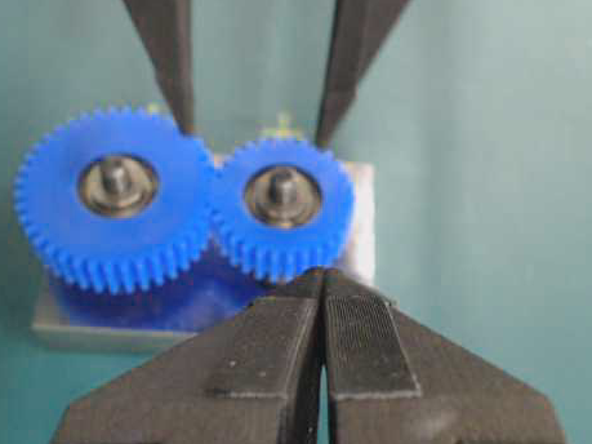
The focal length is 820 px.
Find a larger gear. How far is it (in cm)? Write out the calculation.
Position in the image: (110, 232)
Edge pixels: (14, 194), (209, 206)
Size in the image = sqrt((209 - 14)^2 + (206 - 194)^2) = 195 px
Physical size ≈ 7.9 cm
Depth = focal length * physical size / size in the image = 820 * 7.9 / 195 = 33.2 cm
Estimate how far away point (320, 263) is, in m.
0.34
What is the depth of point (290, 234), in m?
0.34
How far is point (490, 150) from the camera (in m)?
0.45
